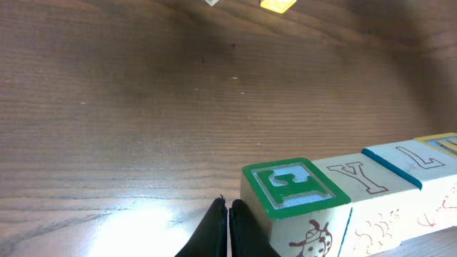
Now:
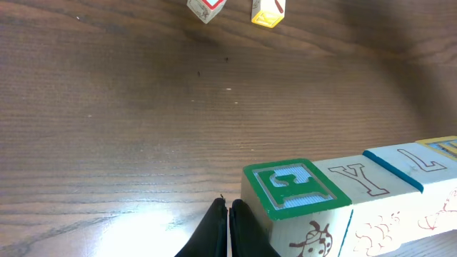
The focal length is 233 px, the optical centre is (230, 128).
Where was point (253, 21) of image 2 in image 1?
[262, 5]
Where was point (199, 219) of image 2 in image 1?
[200, 218]
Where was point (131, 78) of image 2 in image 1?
[128, 62]
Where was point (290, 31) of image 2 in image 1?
[301, 18]
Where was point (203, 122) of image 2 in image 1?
[206, 113]
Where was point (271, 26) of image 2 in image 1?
[281, 12]
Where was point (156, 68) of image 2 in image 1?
[156, 53]
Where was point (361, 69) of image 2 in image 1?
[373, 61]
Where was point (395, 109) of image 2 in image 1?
[407, 104]
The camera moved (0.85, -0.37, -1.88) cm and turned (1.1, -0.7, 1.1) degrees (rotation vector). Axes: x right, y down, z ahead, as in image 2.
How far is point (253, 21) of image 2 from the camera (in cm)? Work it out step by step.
Match in image 1: (262, 5)
Lens distortion: small
With the camera's turn undone = (262, 5) rotated by (-1.1, 0.7, -1.1) degrees = (262, 10)
Disparity in y = 10 - 21 = -11 px
Pixels from centre = 10 - 128 = -118 px
Depth = (focal length × move down - pixels from centre × move ahead) / disparity = (233 × (-0.37) - (-118) × (-1.88)) / (-11) = (-86.21 - 221.84) / (-11) = -308.05 / (-11) = 28.0 cm
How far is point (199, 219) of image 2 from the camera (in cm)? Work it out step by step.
Match in image 1: (200, 218)
Lens distortion: small
With the camera's turn undone = (200, 218) rotated by (-1.1, 0.7, -1.1) degrees = (204, 224)
Disparity in x = 204 - 199 = 5 px, too small to triangulate
Estimated depth ≈ 24.9 cm
